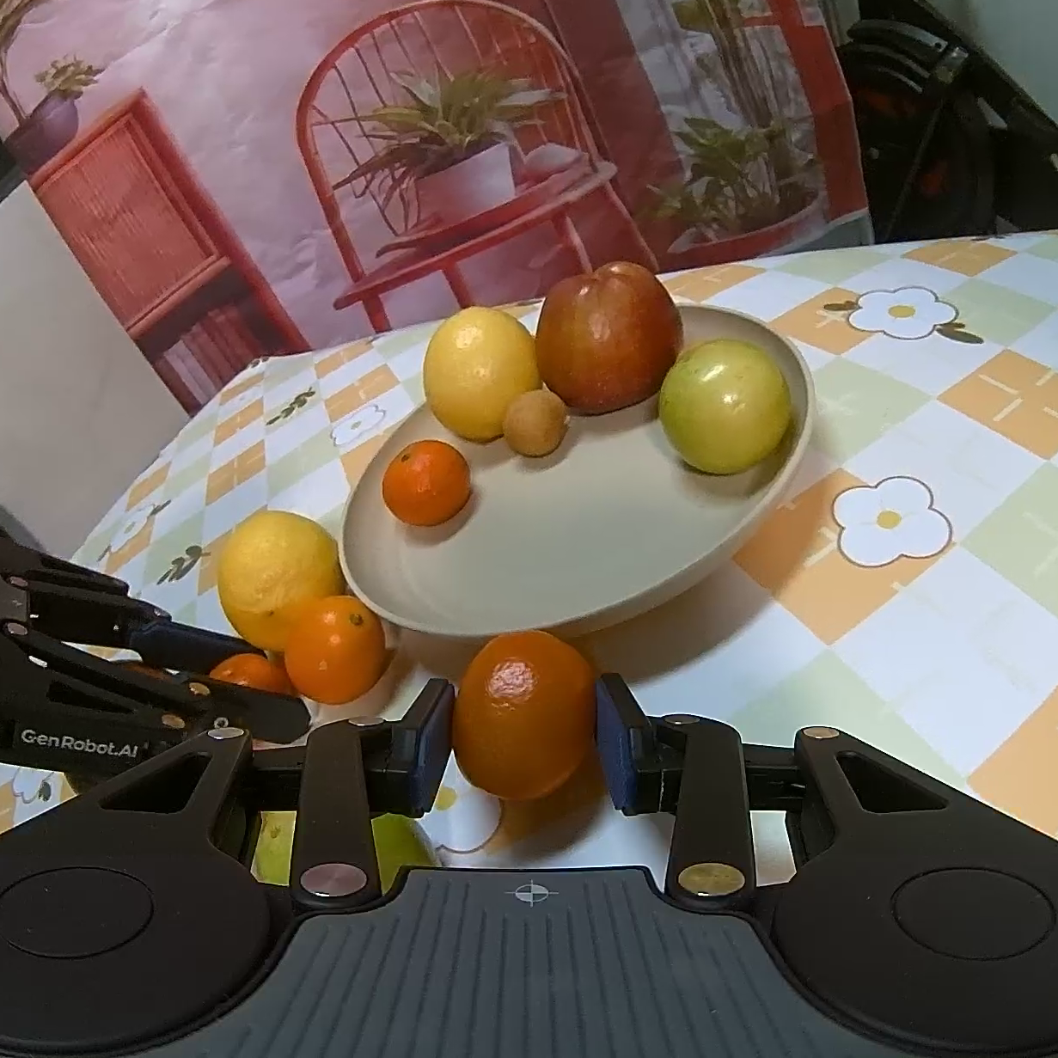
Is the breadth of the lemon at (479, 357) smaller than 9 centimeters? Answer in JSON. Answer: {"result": true}
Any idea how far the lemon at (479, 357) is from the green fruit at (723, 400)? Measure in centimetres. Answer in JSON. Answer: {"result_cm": 11.7}
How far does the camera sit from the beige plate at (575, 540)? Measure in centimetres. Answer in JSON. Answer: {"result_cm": 23.5}
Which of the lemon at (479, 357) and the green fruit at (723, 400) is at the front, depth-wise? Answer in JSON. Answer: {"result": "green fruit"}
